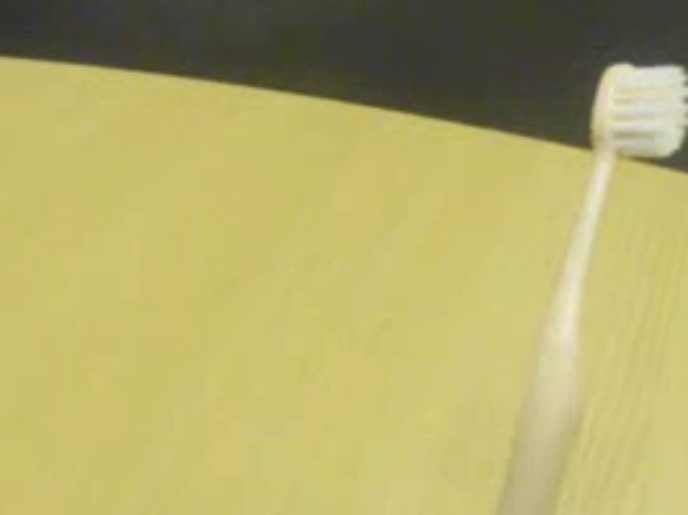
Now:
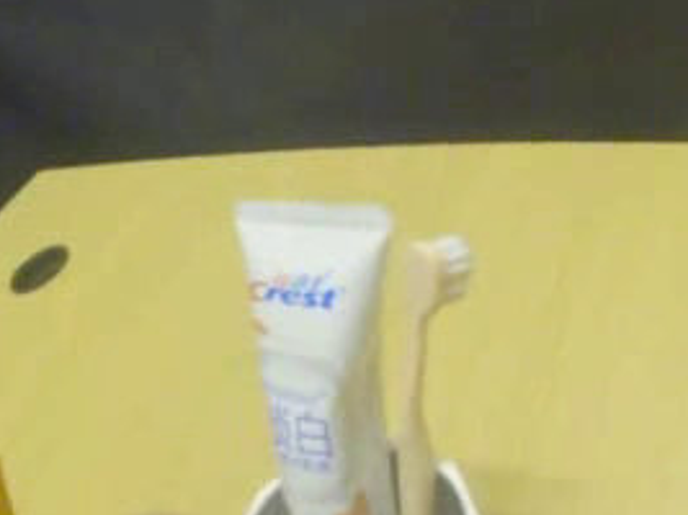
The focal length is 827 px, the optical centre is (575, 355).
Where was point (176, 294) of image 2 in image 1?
[102, 235]
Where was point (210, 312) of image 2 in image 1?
[141, 264]
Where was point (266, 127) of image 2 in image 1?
[244, 61]
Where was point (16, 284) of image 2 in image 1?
out of view
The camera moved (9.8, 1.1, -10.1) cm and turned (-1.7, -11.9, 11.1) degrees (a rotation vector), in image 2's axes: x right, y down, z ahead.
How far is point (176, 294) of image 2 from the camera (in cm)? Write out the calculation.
Same point in image 1: (102, 235)
Lens distortion: too large to triangulate
Depth by eye ≈ 48.5 cm
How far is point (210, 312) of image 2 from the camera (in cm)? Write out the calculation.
Same point in image 1: (141, 264)
Lens distortion: too large to triangulate
Depth by eye ≈ 46.5 cm
